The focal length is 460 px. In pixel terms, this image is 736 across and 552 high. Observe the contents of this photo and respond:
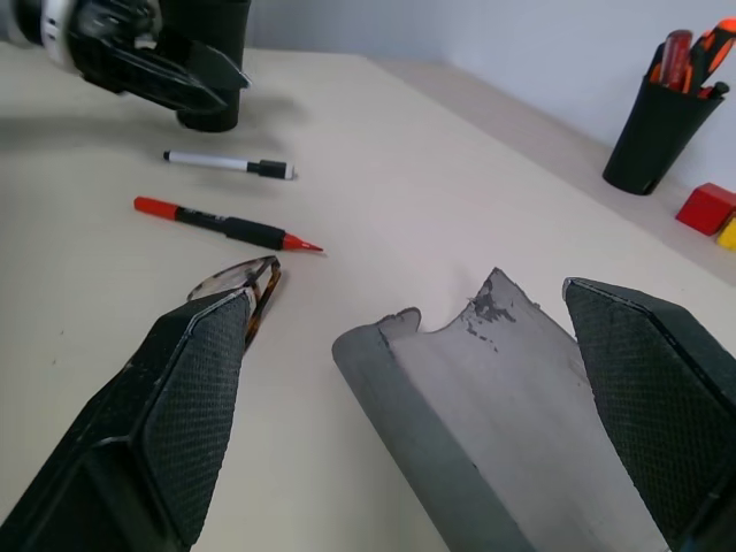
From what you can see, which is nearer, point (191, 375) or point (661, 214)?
point (191, 375)

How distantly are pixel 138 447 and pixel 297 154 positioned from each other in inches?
16.54

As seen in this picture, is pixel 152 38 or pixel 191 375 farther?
pixel 152 38

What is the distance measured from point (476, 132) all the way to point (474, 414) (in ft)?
1.526

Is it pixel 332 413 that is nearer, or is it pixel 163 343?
pixel 163 343

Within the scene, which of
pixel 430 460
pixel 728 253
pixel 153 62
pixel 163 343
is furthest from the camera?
pixel 728 253

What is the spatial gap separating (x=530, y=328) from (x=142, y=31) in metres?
0.323

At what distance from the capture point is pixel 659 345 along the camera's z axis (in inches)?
2.73

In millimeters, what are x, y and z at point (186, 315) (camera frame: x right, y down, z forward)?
(-29, 7, 75)

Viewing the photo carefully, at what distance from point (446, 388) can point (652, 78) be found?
0.448 meters

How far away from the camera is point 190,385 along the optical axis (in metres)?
0.069

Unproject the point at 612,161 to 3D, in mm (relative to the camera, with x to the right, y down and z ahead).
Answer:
(303, -138, 545)

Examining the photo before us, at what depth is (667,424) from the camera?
0.067m

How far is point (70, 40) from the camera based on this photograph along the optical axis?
287 mm

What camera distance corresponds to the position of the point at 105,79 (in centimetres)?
30.1

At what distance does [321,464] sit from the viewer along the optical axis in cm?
20.9

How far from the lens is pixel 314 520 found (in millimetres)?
188

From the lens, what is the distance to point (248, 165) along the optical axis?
396 mm

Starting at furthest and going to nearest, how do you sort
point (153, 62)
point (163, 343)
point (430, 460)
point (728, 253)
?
point (728, 253), point (153, 62), point (430, 460), point (163, 343)

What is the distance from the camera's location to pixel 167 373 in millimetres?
63

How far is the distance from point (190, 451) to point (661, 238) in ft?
1.725

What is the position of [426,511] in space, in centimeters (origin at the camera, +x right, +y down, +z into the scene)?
(2.8, 10.4, 19.8)

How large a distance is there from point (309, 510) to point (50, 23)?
0.327 m
